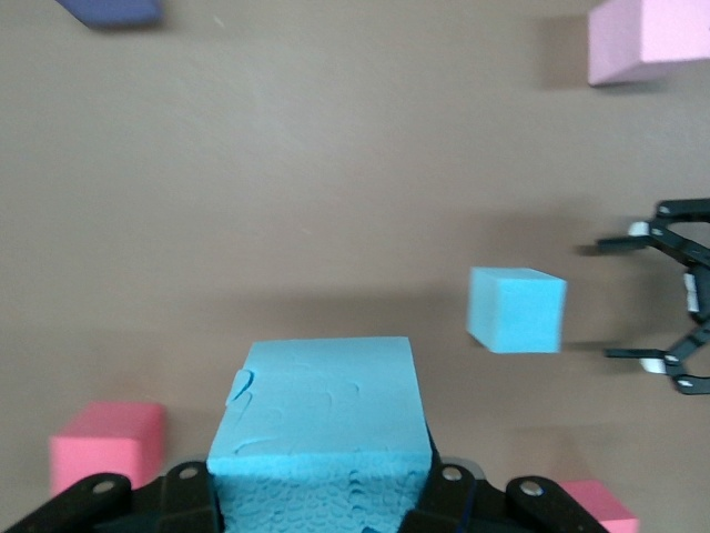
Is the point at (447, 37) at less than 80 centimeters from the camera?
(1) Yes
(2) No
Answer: (1)
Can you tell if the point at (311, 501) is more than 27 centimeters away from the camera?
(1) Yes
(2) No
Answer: (2)
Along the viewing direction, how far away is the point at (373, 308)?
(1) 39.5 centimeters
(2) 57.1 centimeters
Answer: (1)
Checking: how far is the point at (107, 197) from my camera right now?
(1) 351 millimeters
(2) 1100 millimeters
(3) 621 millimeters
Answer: (1)
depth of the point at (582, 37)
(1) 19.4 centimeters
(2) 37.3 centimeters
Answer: (2)
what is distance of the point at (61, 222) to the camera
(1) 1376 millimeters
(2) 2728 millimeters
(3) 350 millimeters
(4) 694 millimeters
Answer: (3)
